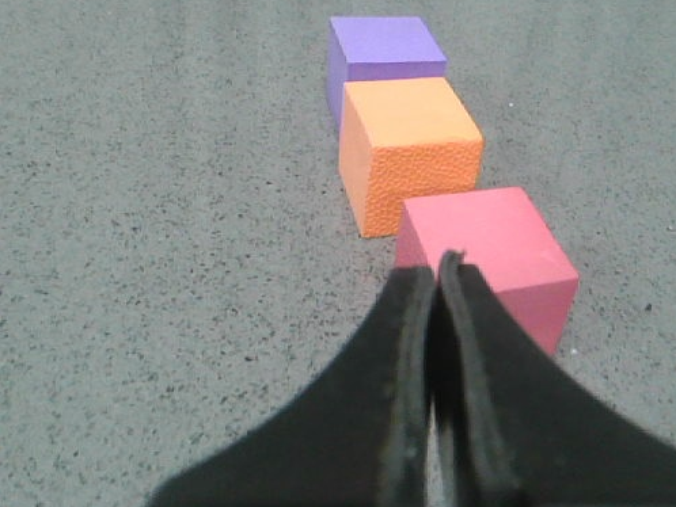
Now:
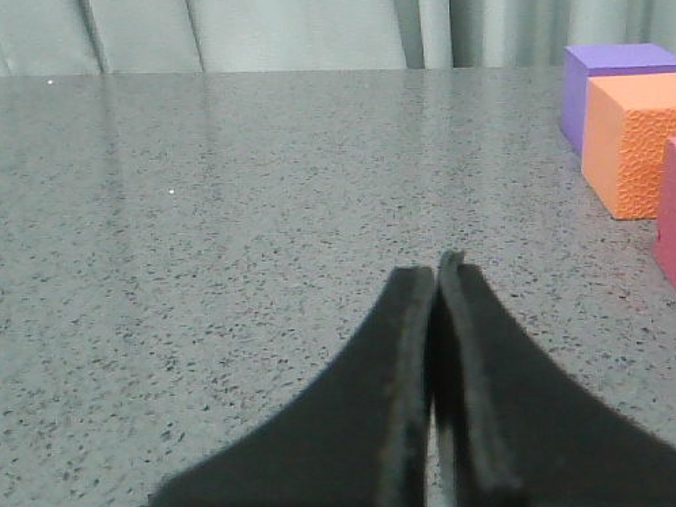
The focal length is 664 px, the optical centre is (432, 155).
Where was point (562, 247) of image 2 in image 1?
[306, 282]
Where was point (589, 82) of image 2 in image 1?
[345, 88]
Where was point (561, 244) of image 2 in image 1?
[305, 278]
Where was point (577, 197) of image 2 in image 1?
[330, 205]
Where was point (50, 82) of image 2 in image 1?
out of view
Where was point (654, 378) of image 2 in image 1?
hidden
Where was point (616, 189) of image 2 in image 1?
[364, 212]
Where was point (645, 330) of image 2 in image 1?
hidden
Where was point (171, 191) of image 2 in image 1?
out of view
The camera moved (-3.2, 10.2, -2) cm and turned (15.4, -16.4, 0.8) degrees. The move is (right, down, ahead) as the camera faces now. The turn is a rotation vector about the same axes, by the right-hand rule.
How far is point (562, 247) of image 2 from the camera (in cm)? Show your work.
Same point in image 1: (306, 282)
Lens distortion: small
Corrected for the turn = (306, 282) rotated by (-15.4, 16.4, -0.8) degrees = (499, 481)
Parallax in y = 481 − 247 = 234 px
Pixels from centre = 481 − 155 = 326 px
Depth = (focal length × move down − pixels from centre × move ahead) ÷ parallax = (664 × 10.2 − 326 × (-2)) ÷ 234 = (6772.8 − (-652)) ÷ 234 = 7424.8 ÷ 234 = 31.7 cm
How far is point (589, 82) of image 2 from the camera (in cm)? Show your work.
Same point in image 1: (345, 88)
Lens distortion: small
Corrected for the turn = (345, 88) rotated by (-15.4, 16.4, -0.8) degrees = (538, 269)
Parallax in y = 269 − 82 = 187 px
Pixels from centre = 269 − 155 = 114 px
Depth = (focal length × move down − pixels from centre × move ahead) ÷ parallax = (664 × 10.2 − 114 × (-2)) ÷ 187 = (6772.8 − (-228)) ÷ 187 = 7000.8 ÷ 187 = 37.4 cm
